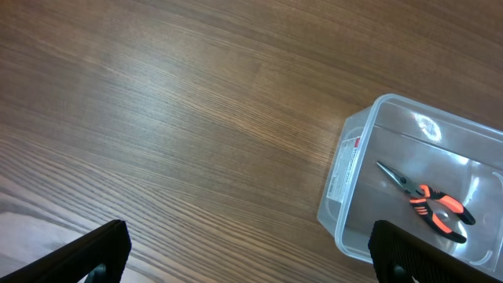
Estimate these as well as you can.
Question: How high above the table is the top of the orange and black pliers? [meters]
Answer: ~0.019 metres.

